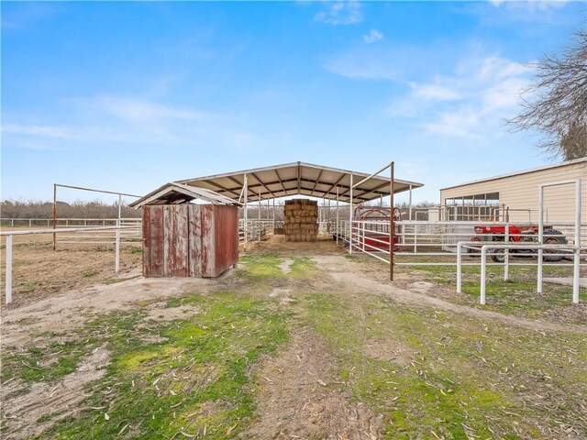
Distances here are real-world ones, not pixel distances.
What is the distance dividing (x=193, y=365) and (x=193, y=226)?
3.53m

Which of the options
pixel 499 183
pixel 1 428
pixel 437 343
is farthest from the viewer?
pixel 499 183

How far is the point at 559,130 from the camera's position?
7012 millimetres

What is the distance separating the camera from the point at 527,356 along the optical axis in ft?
9.14

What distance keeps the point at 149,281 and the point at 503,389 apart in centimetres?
535

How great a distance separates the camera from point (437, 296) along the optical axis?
16.5 ft

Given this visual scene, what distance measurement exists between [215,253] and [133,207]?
6.50ft

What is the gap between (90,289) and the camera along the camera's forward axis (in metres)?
5.02

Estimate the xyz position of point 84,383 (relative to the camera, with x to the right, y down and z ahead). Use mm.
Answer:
(-1584, 1243, 2191)

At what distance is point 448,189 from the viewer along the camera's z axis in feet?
65.8

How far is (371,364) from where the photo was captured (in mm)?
2572

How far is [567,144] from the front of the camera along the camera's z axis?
7.32 meters

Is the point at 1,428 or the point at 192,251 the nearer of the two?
the point at 1,428

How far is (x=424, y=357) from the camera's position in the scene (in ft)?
8.96

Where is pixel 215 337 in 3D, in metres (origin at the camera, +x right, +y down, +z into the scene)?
(-0.84, 1.27, 3.10)

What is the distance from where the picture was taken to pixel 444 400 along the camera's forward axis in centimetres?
205

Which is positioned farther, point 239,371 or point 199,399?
point 239,371

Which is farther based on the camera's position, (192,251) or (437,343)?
(192,251)

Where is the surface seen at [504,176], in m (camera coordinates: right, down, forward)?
(11.00, -2.27, 15.02)

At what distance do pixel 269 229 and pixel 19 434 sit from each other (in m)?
20.7

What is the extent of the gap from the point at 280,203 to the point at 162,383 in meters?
22.5

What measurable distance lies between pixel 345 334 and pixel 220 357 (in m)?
1.40

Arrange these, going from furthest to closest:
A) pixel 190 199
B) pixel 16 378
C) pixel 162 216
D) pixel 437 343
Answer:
pixel 190 199 > pixel 162 216 > pixel 437 343 > pixel 16 378
